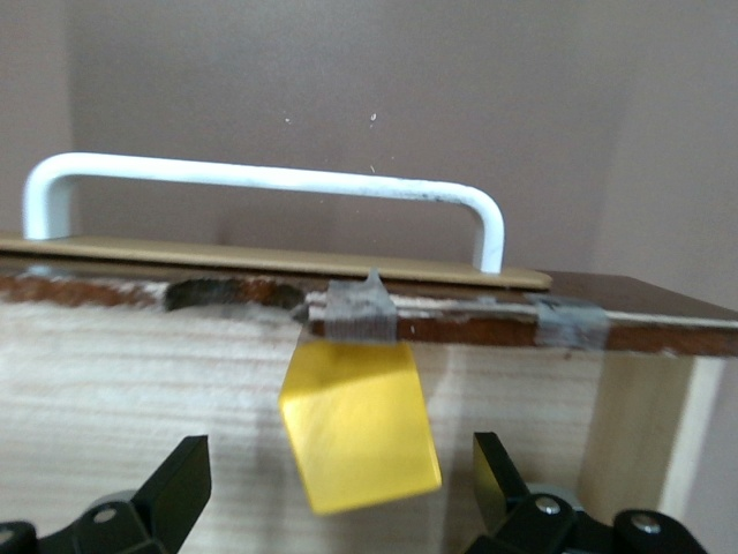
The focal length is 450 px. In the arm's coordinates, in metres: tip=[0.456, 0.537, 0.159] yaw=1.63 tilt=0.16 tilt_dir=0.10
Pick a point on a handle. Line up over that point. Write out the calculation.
Handle: at (47, 196)
Going straight down, the gripper lands at: (342, 441)
Offset right in the picture ≈ -0.098 m
Offset up in the picture ≈ 0.089 m
Picture right, in the arm's axes = (cos(yaw), sin(yaw)) = (cos(1.63), sin(1.63)) = (-0.059, 0.998)
Picture up, in the arm's axes = (-sin(yaw), cos(yaw)) = (-0.998, -0.059)
Move = offset right × picture right + offset up × picture up = -0.098 × (-0.059, 0.998) + 0.089 × (-0.998, -0.059) = (-0.083, -0.103) m
New position = tip + move = (0.456, 0.537) + (-0.083, -0.103) = (0.373, 0.434) m
Length of the move = √((-0.083)² + (-0.103)²) = 0.132 m
Lined up to begin with (within 0.02 m)? 0.132 ≥ 0.02, so no
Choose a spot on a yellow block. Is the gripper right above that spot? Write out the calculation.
Yellow block: at (352, 404)
Going straight down, the gripper lands at: (342, 441)
Offset right in the picture ≈ 0.004 m
Offset up in the picture ≈ 0.024 m
Picture right, in the arm's axes = (cos(yaw), sin(yaw)) = (cos(1.63), sin(1.63)) = (-0.059, 0.998)
Picture up, in the arm's axes = (-sin(yaw), cos(yaw)) = (-0.998, -0.059)
Move = offset right × picture right + offset up × picture up = 0.004 × (-0.059, 0.998) + 0.024 × (-0.998, -0.059) = (-0.024, 0.003) m
New position = tip + move = (0.456, 0.537) + (-0.024, 0.003) = (0.432, 0.540) m
Length of the move = √((-0.024)² + 0.003²) = 0.024 m
Lined up (within 0.02 m)? 0.024 ≥ 0.02, so no
